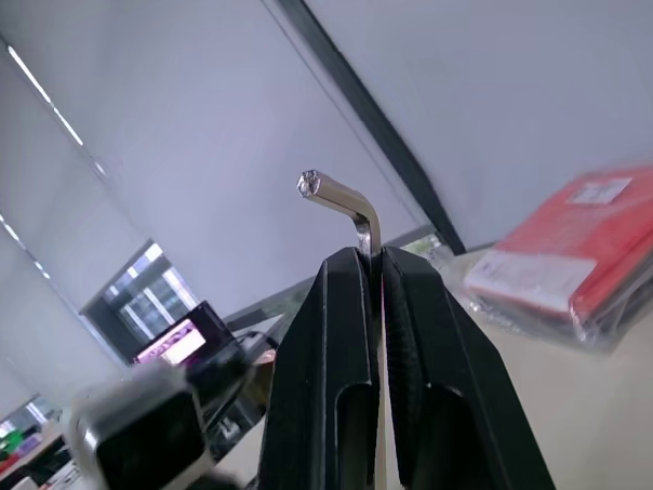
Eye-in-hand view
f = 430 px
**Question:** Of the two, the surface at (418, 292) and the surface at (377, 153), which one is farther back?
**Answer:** the surface at (377, 153)

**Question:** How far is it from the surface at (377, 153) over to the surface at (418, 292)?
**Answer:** around 39.8 inches

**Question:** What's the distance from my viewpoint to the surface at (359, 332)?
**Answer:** around 2.6 inches

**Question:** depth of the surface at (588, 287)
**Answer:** around 14.1 inches

